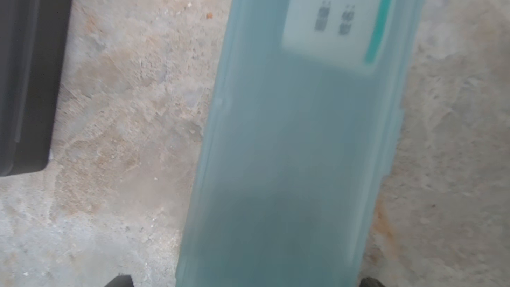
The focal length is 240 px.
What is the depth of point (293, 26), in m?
0.11
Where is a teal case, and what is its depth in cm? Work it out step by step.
Location: (307, 115)
Edges: (208, 119), (393, 157)
Apparent size = √((393 - 208)² + (157 - 119)²) = 189 px
Actual size ≈ 9.1 cm
Distance from the camera = focal length · actual size / apparent size = 240 · 9.1 / 189 = 11.6 cm
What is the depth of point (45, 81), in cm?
13.0
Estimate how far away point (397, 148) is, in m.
0.11
